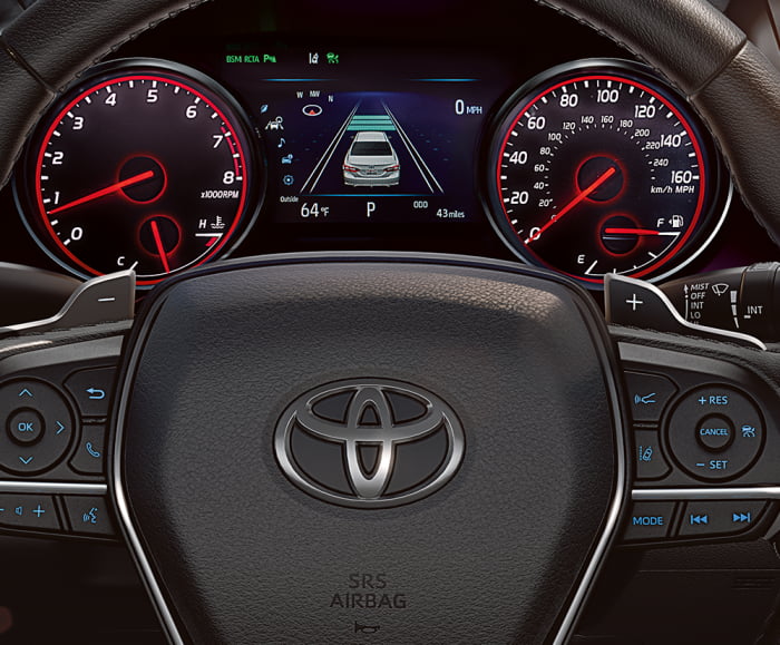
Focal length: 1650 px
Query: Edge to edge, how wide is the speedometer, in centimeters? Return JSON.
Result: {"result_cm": 10.9}
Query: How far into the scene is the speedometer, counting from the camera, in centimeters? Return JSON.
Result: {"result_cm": 74.5}
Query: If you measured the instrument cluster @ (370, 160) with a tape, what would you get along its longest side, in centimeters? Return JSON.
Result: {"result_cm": 31.6}
